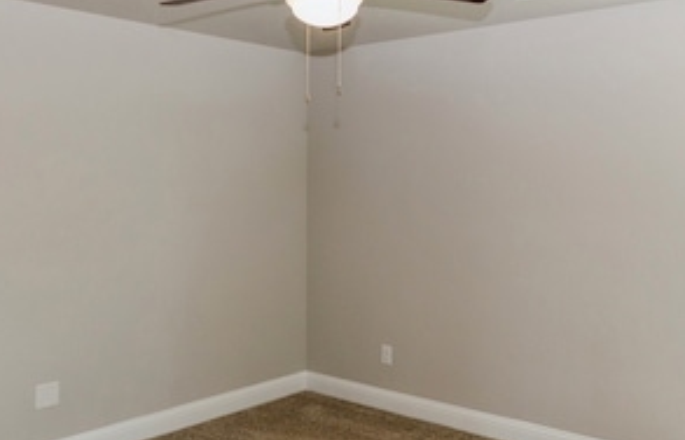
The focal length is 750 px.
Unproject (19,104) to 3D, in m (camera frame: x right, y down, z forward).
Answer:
(-1.63, -0.59, 4.05)

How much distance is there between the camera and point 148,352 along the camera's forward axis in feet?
15.2

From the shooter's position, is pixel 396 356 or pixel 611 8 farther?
pixel 396 356

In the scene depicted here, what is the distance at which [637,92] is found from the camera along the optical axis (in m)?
3.77

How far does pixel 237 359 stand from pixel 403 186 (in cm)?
160

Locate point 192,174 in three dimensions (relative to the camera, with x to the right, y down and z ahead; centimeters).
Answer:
(-92, -28, 482)

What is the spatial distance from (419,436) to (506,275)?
1.11 meters

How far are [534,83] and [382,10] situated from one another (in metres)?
0.95

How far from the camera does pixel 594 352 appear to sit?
3967mm

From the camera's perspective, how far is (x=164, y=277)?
4.70m

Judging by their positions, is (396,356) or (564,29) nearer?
(564,29)

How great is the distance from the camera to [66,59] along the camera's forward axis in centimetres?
422

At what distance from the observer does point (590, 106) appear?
395cm

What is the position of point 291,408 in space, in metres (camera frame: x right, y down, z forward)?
(-0.33, 1.27, 5.08)

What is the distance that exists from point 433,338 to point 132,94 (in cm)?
234

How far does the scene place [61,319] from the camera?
425cm

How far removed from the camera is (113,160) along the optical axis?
14.5ft

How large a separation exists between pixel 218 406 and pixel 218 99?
6.49ft

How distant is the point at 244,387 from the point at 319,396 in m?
0.56

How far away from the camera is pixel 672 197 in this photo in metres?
3.64
